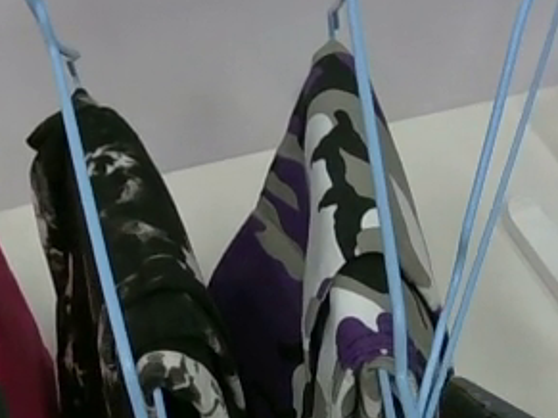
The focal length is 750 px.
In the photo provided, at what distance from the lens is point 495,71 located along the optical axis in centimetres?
83.1

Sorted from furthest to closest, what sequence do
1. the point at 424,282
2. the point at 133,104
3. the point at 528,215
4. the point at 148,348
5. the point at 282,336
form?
the point at 133,104, the point at 528,215, the point at 282,336, the point at 424,282, the point at 148,348

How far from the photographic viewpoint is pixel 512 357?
60.5 cm

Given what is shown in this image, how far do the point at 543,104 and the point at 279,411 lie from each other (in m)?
0.524

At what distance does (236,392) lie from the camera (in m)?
0.385

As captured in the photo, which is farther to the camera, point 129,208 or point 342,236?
point 129,208

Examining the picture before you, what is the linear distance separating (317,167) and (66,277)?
0.658ft

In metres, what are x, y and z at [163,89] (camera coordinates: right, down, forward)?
(-0.113, -0.115, 0.740)

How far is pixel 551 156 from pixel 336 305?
1.700 feet

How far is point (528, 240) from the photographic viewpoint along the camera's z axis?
0.669m

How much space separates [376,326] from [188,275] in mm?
95

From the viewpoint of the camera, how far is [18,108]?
2.332ft

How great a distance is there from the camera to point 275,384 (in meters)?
0.467

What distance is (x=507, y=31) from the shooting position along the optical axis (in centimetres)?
80.0

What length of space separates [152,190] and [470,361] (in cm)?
32.9

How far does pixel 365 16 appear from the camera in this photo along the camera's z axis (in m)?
0.747

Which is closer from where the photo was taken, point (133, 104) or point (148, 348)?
point (148, 348)

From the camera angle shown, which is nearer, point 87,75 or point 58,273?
point 58,273

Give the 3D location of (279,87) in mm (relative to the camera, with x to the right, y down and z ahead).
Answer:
(-2, -120, 774)

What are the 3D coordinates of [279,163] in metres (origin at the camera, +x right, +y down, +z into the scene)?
(-0.001, -0.029, 0.510)

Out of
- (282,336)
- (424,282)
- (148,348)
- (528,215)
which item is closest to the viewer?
(148,348)

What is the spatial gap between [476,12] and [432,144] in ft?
0.434

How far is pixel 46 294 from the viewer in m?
0.688
